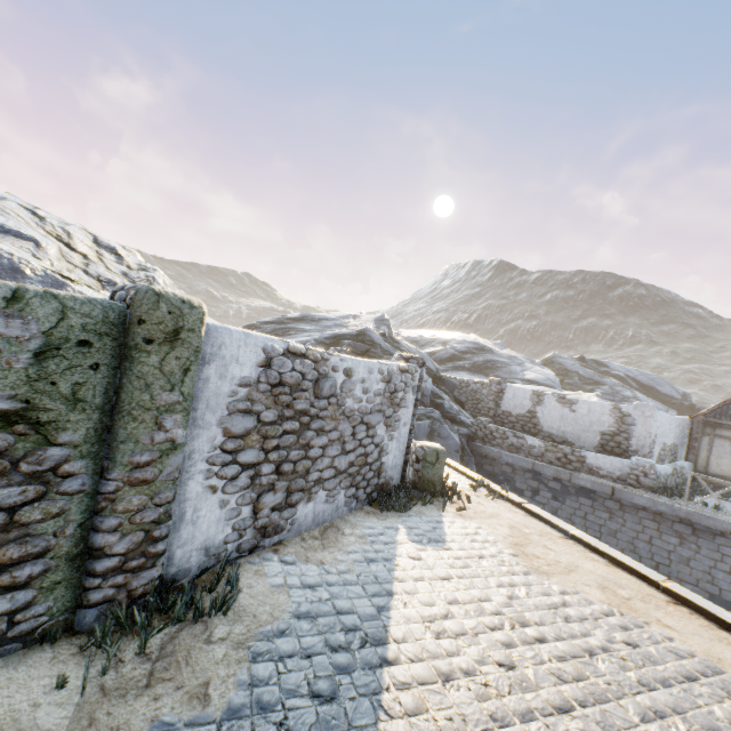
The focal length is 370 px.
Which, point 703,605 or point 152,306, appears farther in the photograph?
point 703,605

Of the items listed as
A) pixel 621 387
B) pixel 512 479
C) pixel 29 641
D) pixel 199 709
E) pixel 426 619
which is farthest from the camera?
pixel 621 387

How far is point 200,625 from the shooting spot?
3.66 metres

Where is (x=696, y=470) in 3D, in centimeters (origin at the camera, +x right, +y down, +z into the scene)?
(1493, 472, 1650)

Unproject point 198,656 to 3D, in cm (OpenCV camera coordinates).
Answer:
(-152, 263, 331)

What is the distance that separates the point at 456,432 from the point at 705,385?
7433cm

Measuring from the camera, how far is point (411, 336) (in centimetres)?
3192

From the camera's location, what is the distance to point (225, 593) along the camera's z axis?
418cm

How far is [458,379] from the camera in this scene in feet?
68.5

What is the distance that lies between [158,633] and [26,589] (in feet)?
3.76

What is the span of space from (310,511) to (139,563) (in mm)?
2710

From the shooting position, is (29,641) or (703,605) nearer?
(29,641)

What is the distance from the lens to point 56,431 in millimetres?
3039

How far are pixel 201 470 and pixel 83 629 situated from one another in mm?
1650

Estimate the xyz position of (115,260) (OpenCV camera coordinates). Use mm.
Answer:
(-8012, -3355, 11734)

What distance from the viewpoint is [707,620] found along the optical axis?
5.43 meters

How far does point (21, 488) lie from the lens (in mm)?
2912

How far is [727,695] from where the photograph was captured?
4000 mm

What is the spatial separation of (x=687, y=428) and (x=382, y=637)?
779 inches

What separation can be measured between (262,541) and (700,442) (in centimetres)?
2012

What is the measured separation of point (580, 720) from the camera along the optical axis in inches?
132

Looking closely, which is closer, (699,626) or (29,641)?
(29,641)

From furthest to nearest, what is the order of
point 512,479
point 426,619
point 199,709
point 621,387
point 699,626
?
point 621,387 > point 512,479 > point 699,626 > point 426,619 > point 199,709
